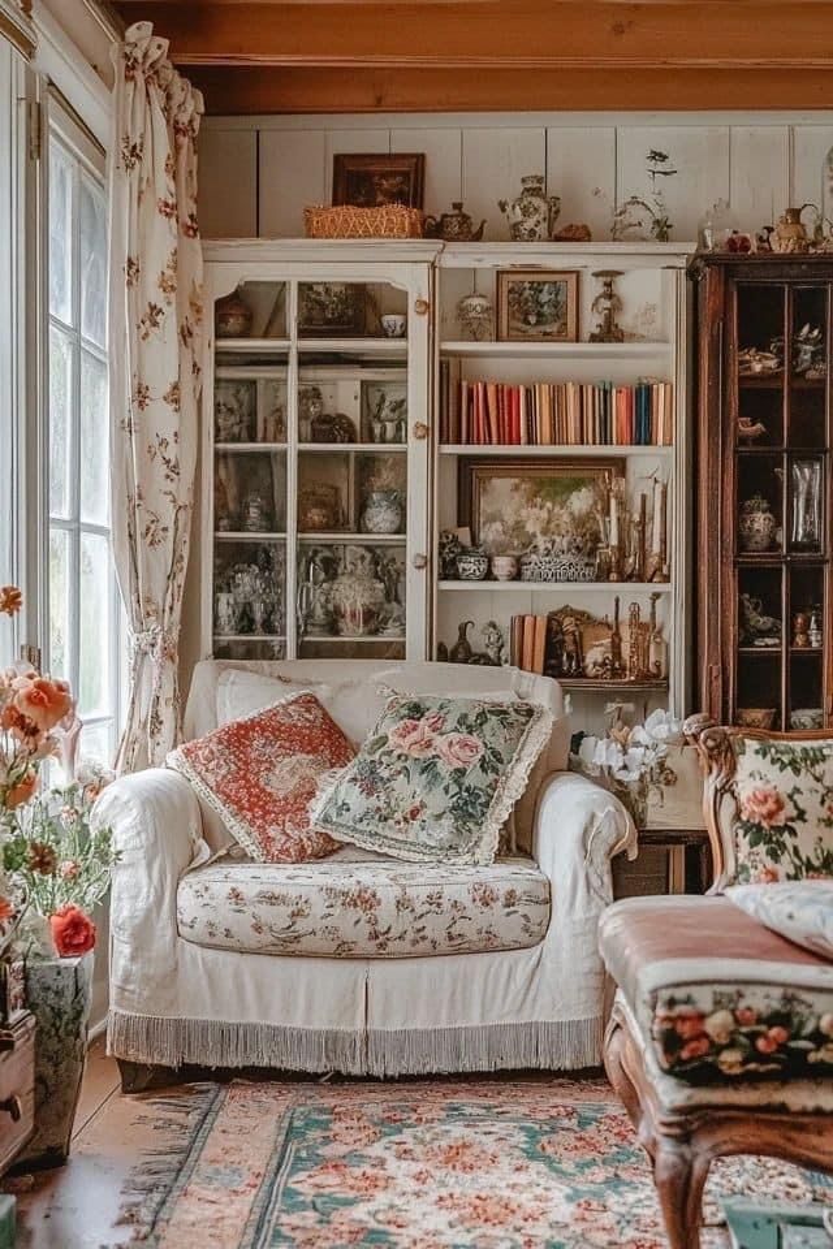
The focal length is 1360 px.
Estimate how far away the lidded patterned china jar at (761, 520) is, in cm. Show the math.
Opposite edges: (757, 495), (757, 552)
True span: about 17.6 cm
Span in pixels = 552 - 495 = 57 px
Distance from the camera = focal length * true span / span in pixels = 1360 * 17.6 / 57 = 419.9 cm
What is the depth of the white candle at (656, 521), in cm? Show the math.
Opposite edges: (658, 480), (655, 554)
True span: about 23.1 cm
Span in pixels = sqrt((658 - 655)^2 + (554 - 480)^2) = 74 px
Distance from the camera = focal length * true span / span in pixels = 1360 * 23.1 / 74 = 424.5 cm
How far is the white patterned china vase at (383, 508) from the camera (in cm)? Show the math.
Opposite edges: (382, 488), (382, 534)
True span: about 14.3 cm
Span in pixels = 534 - 488 = 46 px
Distance from the camera = focal length * true span / span in pixels = 1360 * 14.3 / 46 = 422.8 cm
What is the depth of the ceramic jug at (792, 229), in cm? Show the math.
Opposite edges: (789, 207), (789, 254)
True span: about 14.5 cm
Span in pixels = 254 - 207 = 47 px
Distance from the camera = focal length * true span / span in pixels = 1360 * 14.5 / 47 = 419.6 cm
